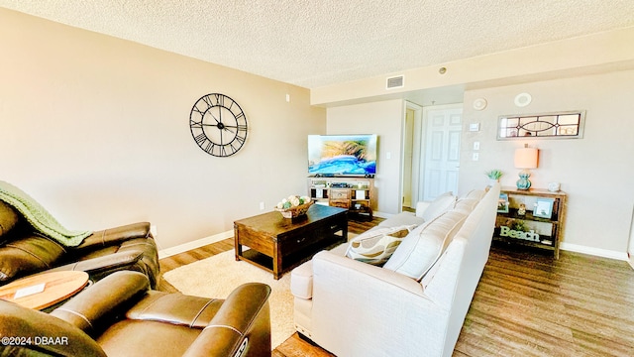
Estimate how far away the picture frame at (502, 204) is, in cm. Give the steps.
Opposite edges: (504, 193), (503, 213)
Physical size ≈ 25.1 cm
Apparent size = √((504 - 503)² + (213 - 193)²) = 20 px
Focal length ≈ 260 px
Depth = focal length · physical size / apparent size = 260 · 25.1 / 20 = 326.3 cm
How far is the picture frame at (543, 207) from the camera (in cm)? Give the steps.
Opposite edges: (533, 208), (553, 208)
Physical size ≈ 23.5 cm
Apparent size = 553 - 533 = 20 px
Depth = focal length · physical size / apparent size = 260 · 23.5 / 20 = 305.5 cm
